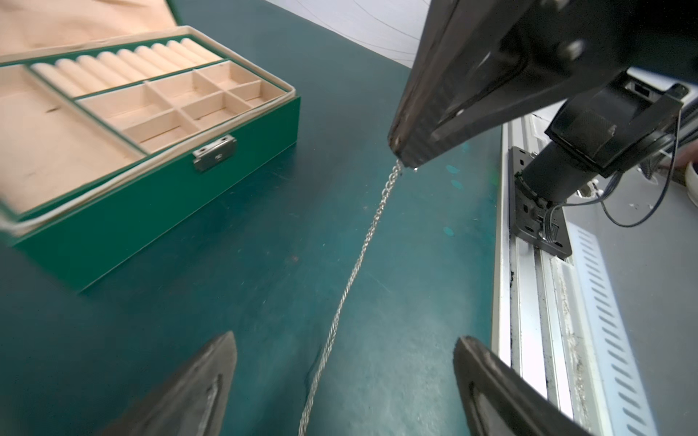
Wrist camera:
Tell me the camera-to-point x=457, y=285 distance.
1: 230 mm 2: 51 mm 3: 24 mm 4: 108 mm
1
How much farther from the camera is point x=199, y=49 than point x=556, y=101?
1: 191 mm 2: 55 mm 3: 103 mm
1
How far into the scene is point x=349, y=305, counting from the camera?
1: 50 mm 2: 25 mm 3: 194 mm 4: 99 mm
3
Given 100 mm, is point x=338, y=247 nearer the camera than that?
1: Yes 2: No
2
